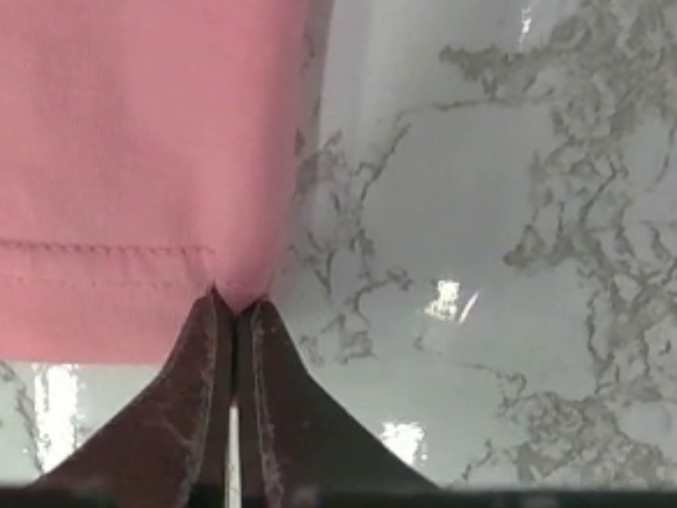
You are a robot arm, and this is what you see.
Using depth, how far is pixel (195, 499) from pixel (559, 476)? [centimetres] Digits only. Answer: 10.7
i need the depth for pixel (93, 26)
[centimetres] Digits only. Answer: 12.9
By how much does the camera's distance to pixel (158, 390) exceed its distance to pixel (195, 499)? [centimetres] Digits only. Answer: 3.0
At what distance from the camera does pixel (559, 476) appear? [centimetres] Digits only. Answer: 16.6
Quick one: depth of pixel (56, 277)? [centimetres] Digits only. Answer: 14.7
Could you work out the distance between pixel (184, 209) and pixel (522, 321)? [centimetres] Digits only. Answer: 5.8
